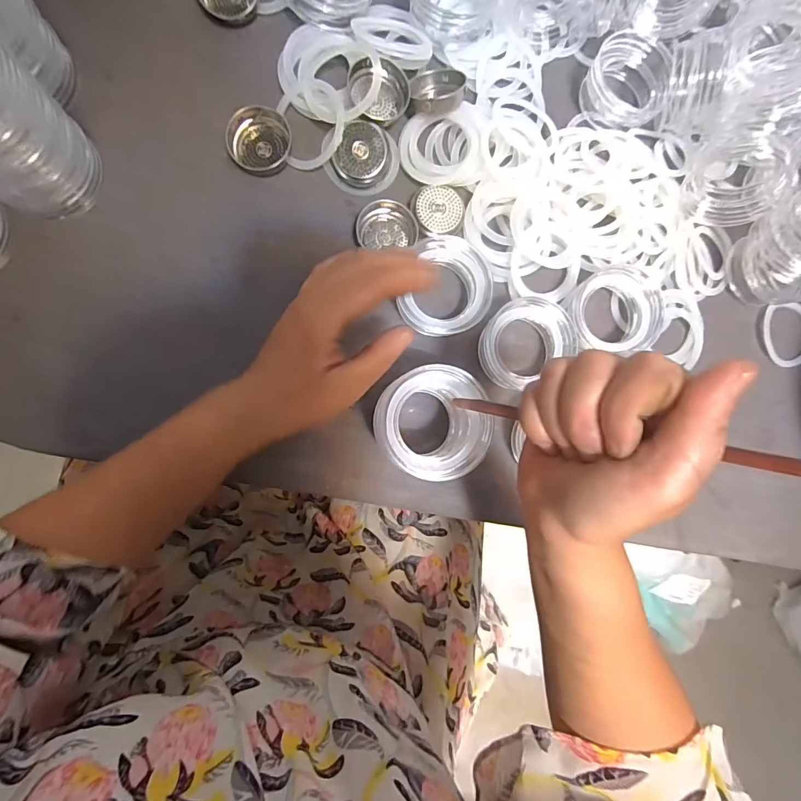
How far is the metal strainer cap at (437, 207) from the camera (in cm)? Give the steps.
Edge pixels: (410, 208), (465, 208)
Real size ≈ 4.2 cm
Size in the image = 465 − 410 = 55 px
Focal length ≈ 440 px
Distance from the camera = focal length × real size / size in the image = 440 × 4.2 / 55 = 33.6 cm
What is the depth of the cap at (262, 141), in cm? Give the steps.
Edge pixels: (258, 105), (258, 175)
Real size ≈ 5.1 cm
Size in the image = 175 − 105 = 70 px
Distance from the camera = focal length × real size / size in the image = 440 × 5.1 / 70 = 32.1 cm
